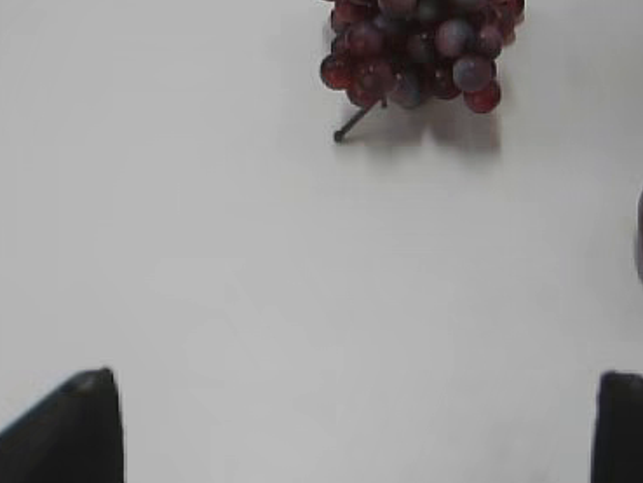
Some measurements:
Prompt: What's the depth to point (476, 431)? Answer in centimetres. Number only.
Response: 34

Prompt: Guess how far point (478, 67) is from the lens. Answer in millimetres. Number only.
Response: 374

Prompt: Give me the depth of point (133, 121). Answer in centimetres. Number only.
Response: 44

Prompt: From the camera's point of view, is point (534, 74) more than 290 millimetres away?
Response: yes

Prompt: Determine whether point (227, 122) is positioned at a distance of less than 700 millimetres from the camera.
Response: yes

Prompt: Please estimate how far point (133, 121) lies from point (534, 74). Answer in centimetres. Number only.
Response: 21

